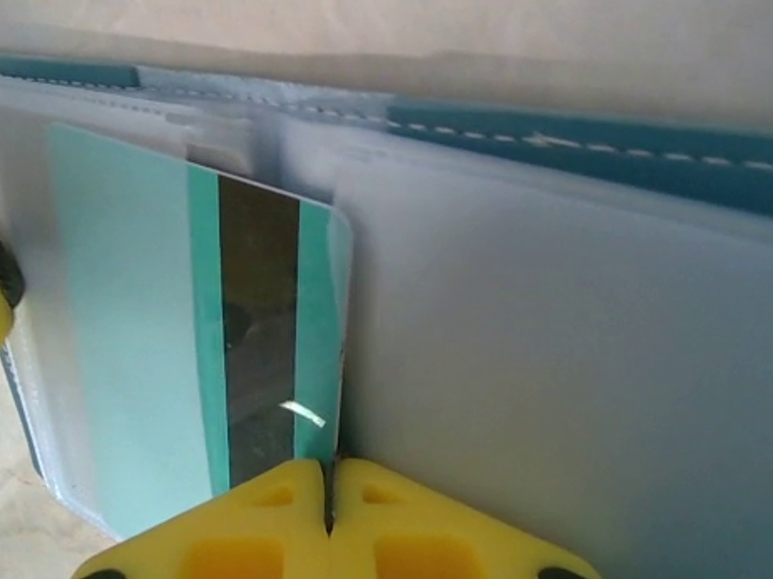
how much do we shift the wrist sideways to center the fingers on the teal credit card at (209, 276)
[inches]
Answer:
Left 0.7 inches
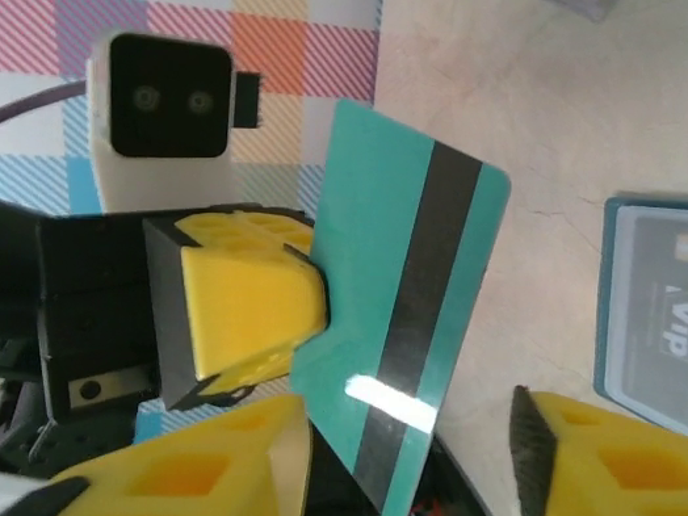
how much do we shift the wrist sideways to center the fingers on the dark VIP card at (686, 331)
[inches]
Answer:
Right 4.6 inches
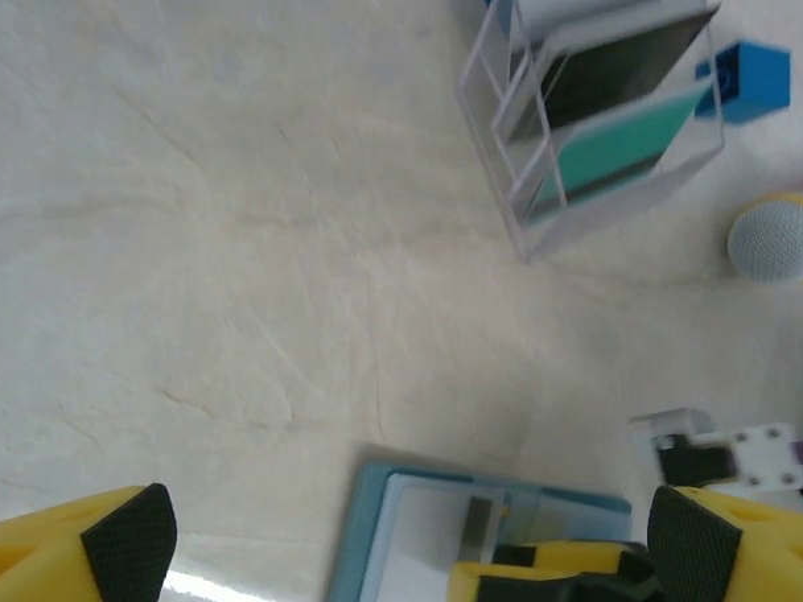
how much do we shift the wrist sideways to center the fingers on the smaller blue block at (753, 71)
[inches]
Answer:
Right 7.4 inches
